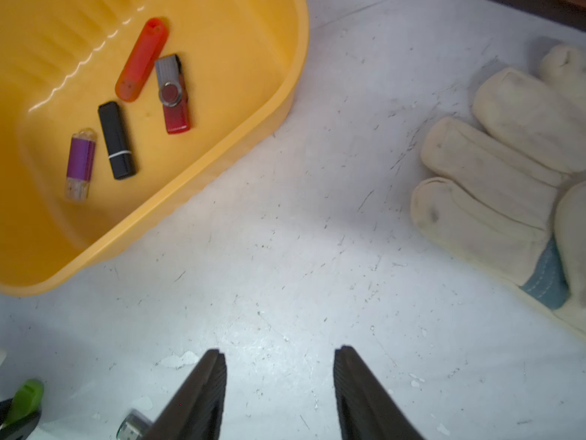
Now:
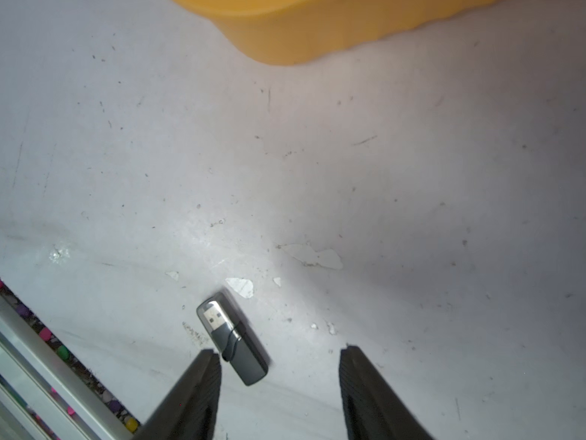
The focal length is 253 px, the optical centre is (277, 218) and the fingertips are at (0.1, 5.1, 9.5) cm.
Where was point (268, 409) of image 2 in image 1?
out of view
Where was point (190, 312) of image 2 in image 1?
[114, 439]
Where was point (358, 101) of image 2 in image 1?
[167, 255]
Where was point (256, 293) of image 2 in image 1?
[154, 402]
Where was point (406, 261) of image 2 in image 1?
[233, 339]
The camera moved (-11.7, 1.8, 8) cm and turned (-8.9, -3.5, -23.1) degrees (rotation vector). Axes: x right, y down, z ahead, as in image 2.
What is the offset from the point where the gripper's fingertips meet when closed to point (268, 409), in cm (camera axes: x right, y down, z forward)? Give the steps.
In image 1: out of view, so can't triangulate
Depth by eye ≈ 15.8 cm
Right of the camera ≈ -0.6 cm
Down from the camera ≈ 11.2 cm
Offset = (right, down, depth) - fingertips = (-0.6, 11.2, 15.8) - (0.1, 5.1, 9.5) = (-0.7, 6.1, 6.3) cm
Between the fingers? no
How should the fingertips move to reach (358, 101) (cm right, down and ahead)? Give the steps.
In image 1: (167, 255)
Lens distortion: small
Corrected for the turn = (167, 255) rotated by (8.9, 3.5, 23.1) degrees = (187, 174)
Shift in x = 187 - 358 = -171 px
Pixels from centre = 187 - 277 = -90 px
Depth = (focal length * move right - pixels from centre * move ahead) / shift = (253 * (-11.7) - (-90) * 8) / (-171) = (-2960.1 - (-720)) / (-171) = -2240.1 / (-171) = 13.1 cm
Right of the camera ≈ 4.2 cm
Down from the camera ≈ -5.6 cm
Offset = (right, down, depth) - fingertips = (4.2, -5.6, 13.1) - (0.1, 5.1, 9.5) = (4.1, -10.7, 3.6) cm
Between the fingers? no
